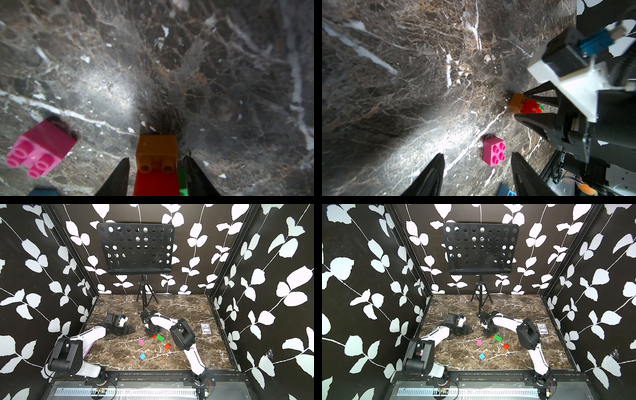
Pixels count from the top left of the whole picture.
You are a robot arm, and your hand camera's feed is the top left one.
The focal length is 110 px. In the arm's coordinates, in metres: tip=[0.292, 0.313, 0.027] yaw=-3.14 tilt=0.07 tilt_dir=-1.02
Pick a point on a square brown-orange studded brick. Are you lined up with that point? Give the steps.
Square brown-orange studded brick: at (157, 146)
Where the gripper would land: (155, 163)
Offset right in the image ≈ 0.000 m
Offset up in the image ≈ 0.020 m
Image right, in the arm's axes = (cos(yaw), sin(yaw)) = (cos(-3.14), sin(-3.14)) = (-1.000, -0.002)
Image up, in the arm's axes = (-sin(yaw), cos(yaw)) = (0.002, -1.000)
Move = offset right × image right + offset up × image up = 0.000 × (-1.000, -0.002) + 0.020 × (0.002, -1.000) = (0.000, -0.020) m
Target = tip + move = (0.292, 0.313) + (0.000, -0.020) = (0.292, 0.293) m
Distance to move = √(0.000² + (-0.020)²) = 0.02000 m
Lined up (within 0.02 m)? 0.02000 ≥ 0.02, so no
